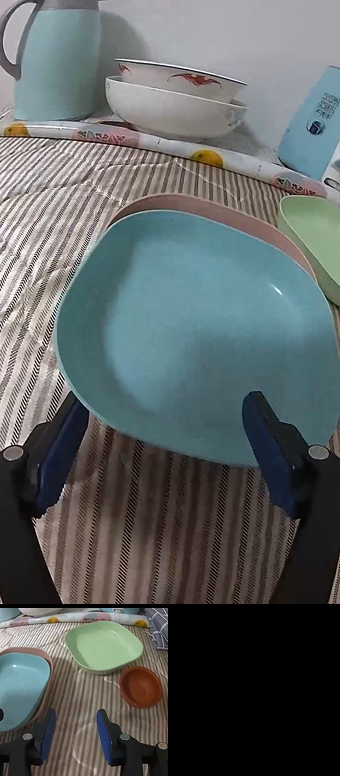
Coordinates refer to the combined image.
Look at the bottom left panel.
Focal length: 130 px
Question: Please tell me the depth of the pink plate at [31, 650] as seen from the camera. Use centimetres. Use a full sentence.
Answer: The pink plate at [31, 650] appears at a camera distance of 22.0 centimetres.

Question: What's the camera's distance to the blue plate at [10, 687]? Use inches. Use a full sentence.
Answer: From the lens, the blue plate at [10, 687] is about 7.8 inches away.

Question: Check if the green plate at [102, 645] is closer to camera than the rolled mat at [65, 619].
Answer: yes

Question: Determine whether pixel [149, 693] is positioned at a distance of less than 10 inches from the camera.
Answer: yes

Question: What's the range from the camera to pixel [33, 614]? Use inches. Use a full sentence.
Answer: The depth of pixel [33, 614] is 12.5 inches.

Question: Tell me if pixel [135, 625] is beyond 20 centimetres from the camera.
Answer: yes

